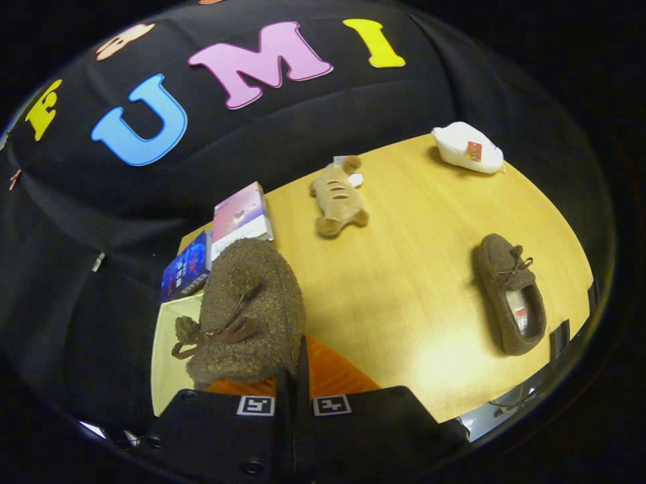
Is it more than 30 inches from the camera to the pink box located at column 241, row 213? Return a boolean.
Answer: false
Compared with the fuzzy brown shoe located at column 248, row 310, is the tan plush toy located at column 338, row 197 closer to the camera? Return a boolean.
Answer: false
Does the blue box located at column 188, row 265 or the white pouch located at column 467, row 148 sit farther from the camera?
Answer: the blue box
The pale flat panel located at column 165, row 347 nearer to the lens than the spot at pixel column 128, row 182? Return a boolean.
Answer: true
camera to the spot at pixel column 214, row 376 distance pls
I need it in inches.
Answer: 3.1 inches
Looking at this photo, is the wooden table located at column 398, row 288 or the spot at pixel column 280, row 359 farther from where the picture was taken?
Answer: the wooden table located at column 398, row 288
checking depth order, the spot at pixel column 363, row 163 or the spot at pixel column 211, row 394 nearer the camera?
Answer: the spot at pixel column 211, row 394
